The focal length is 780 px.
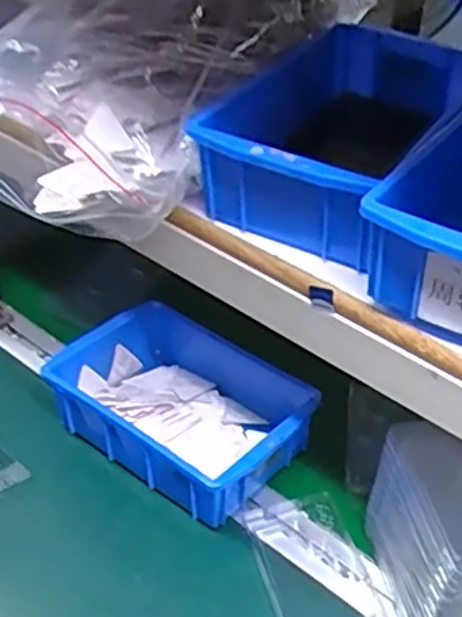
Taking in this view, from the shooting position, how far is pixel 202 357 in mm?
733

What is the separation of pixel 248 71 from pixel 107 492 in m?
0.335

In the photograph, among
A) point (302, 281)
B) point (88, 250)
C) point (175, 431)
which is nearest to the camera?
point (302, 281)

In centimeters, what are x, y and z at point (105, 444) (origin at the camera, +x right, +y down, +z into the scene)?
(-10.3, 11.2, 64.0)

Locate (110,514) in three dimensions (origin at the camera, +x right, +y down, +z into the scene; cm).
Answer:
(-9.6, 16.4, 60.9)

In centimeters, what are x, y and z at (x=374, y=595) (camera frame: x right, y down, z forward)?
(10.7, 21.4, 54.9)

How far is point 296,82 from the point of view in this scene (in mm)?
565

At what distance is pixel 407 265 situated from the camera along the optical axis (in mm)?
405

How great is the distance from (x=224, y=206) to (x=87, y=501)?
0.274 meters

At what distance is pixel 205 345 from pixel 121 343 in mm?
77

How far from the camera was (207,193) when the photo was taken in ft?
1.618

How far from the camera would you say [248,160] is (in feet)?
1.489

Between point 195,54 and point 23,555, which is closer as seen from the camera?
point 195,54

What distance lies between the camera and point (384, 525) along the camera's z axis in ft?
1.841

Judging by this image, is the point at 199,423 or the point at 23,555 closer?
the point at 23,555

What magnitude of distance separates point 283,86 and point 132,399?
28.5cm

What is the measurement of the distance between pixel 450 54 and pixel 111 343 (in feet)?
1.174

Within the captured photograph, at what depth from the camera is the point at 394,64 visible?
567 mm

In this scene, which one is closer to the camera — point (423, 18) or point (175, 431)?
point (175, 431)

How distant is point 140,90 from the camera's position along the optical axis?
1.888 ft

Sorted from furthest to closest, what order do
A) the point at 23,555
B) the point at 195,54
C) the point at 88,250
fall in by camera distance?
1. the point at 88,250
2. the point at 23,555
3. the point at 195,54

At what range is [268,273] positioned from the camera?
0.492m

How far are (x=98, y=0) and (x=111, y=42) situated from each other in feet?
0.085
